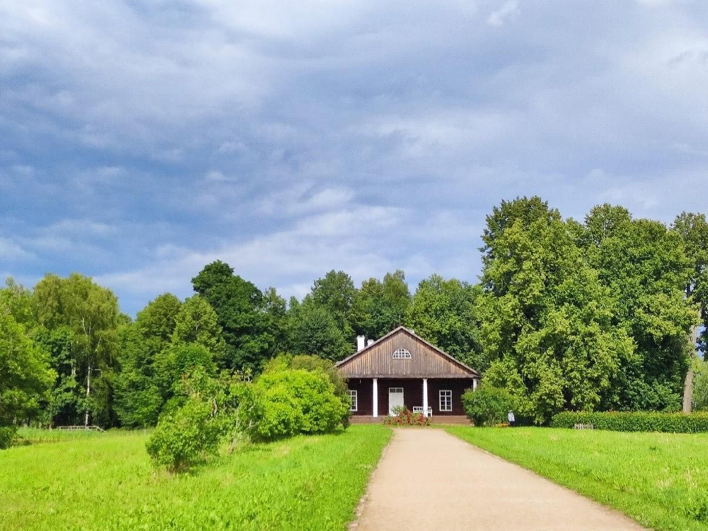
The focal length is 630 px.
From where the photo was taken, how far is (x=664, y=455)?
1636cm

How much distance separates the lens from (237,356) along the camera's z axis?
49.4 m

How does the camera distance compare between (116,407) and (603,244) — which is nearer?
(603,244)

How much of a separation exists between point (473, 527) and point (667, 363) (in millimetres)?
34436

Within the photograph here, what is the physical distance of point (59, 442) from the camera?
29441mm

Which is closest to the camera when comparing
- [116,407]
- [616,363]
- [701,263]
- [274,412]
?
[274,412]

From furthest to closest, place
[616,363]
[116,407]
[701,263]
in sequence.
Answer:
[116,407] → [701,263] → [616,363]

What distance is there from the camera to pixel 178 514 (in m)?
8.34

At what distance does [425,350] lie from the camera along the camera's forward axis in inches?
1816

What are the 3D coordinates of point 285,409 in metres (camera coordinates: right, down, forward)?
(-2.46, 5.15, 22.35)

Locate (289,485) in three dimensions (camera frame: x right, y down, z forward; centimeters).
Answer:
(-110, 374, 1064)

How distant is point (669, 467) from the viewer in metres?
13.3

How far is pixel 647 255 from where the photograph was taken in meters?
36.9

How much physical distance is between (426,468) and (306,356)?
82.0 feet

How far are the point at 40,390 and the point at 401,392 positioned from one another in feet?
82.4

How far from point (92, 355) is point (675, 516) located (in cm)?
4915

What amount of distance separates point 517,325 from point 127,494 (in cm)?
2746

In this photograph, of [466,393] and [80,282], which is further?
[80,282]

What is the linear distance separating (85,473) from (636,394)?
31.4 meters

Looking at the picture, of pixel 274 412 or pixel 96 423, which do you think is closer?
pixel 274 412

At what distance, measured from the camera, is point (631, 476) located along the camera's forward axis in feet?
38.4

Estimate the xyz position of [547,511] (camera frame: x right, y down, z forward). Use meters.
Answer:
(2.70, 3.43, 8.78)

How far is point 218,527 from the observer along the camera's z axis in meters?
7.51
